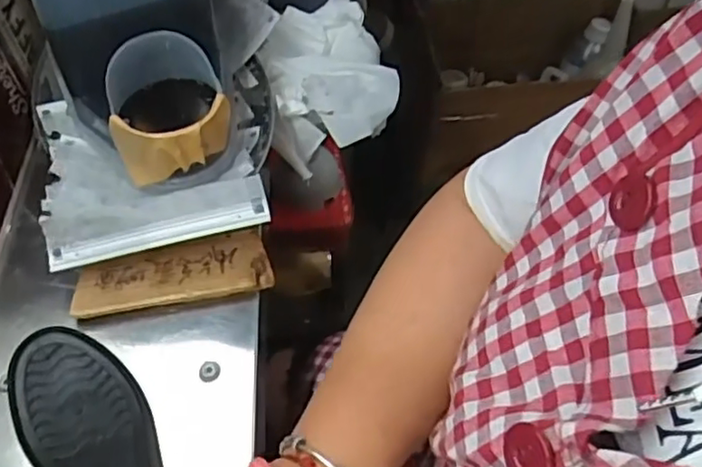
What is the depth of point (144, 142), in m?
0.446
